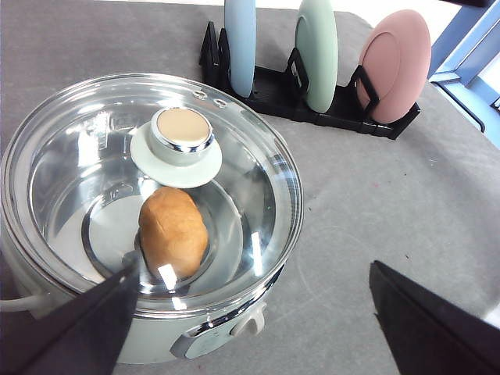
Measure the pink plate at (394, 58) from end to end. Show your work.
Physical size ≈ 17.0 cm
Edges: (386, 17), (408, 109)
Apparent size = sqrt((408 - 386)^2 + (109 - 17)^2) = 95 px
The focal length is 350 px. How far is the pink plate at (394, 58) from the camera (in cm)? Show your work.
Distance = focal length * physical size / apparent size = 350 * 17.0 / 95 = 62.6 cm
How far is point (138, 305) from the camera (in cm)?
23.7
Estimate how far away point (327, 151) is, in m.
0.64
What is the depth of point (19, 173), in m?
0.27
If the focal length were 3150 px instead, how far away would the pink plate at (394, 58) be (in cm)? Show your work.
Distance = focal length * physical size / apparent size = 3150 * 17.0 / 95 = 563.7 cm
